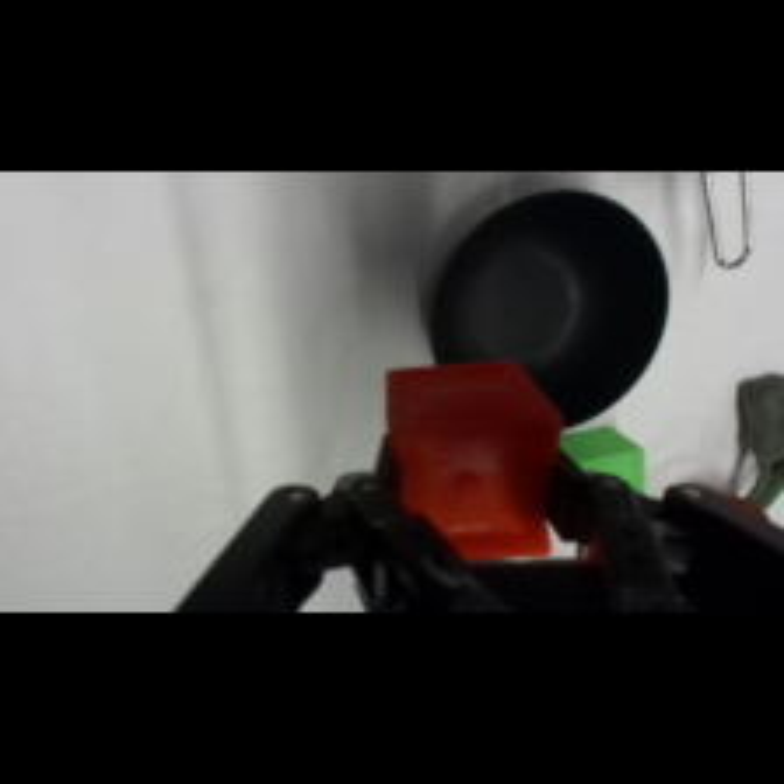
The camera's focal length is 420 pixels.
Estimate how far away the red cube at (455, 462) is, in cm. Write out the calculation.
Actual size: about 4.8 cm
Opposite edges: (397, 462), (551, 462)
Size in the image = 551 - 397 = 154 px
Distance = focal length * actual size / size in the image = 420 * 4.8 / 154 = 13.1 cm
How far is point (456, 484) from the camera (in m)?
0.132
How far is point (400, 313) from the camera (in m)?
0.357
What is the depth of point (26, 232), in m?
0.319
